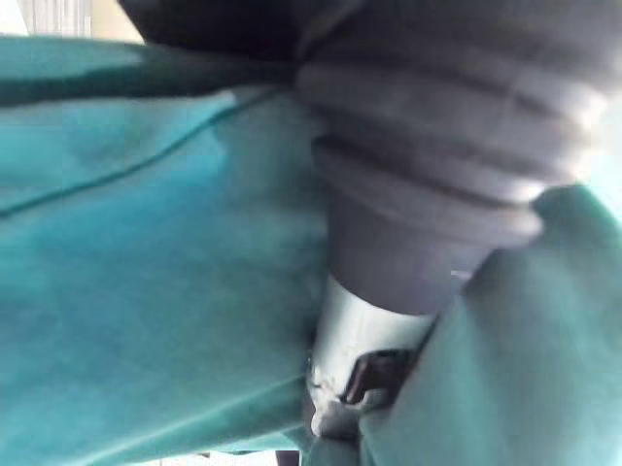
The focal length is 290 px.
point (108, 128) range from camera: 6.1 cm.
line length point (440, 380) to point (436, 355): 0.5 cm.
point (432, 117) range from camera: 4.6 cm.
